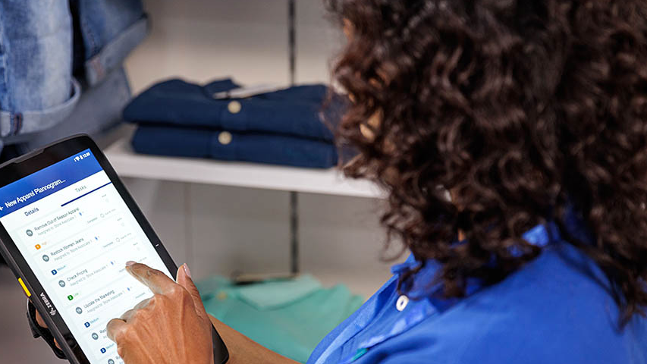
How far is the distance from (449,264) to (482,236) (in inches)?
1.2

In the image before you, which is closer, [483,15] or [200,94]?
[483,15]

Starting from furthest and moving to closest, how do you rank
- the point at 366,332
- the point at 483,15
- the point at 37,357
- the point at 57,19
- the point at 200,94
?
the point at 37,357
the point at 200,94
the point at 57,19
the point at 366,332
the point at 483,15

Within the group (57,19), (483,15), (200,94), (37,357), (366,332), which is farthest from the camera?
(37,357)

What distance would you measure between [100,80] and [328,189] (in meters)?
0.41

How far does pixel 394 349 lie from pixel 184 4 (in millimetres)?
1020

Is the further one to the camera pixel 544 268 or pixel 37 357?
pixel 37 357

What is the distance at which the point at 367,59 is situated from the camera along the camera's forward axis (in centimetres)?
56

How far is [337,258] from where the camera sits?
1.54m

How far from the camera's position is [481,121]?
1.74ft

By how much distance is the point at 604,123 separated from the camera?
0.56 metres

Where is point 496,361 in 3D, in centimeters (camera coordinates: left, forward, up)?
(-11, 53, -11)

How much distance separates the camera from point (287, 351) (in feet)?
4.33

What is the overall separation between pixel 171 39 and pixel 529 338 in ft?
3.55

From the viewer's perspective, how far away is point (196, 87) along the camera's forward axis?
1.34 m

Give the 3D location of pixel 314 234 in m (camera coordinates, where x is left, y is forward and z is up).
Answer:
(0.02, 1.53, -0.10)

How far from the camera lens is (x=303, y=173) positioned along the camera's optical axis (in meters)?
1.22

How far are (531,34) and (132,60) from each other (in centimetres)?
108

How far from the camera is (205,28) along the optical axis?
1467 mm

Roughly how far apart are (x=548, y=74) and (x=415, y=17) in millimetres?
92

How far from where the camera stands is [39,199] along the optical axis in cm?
83

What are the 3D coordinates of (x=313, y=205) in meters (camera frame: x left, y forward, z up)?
(0.02, 1.52, -0.04)

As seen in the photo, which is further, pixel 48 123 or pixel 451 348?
pixel 48 123
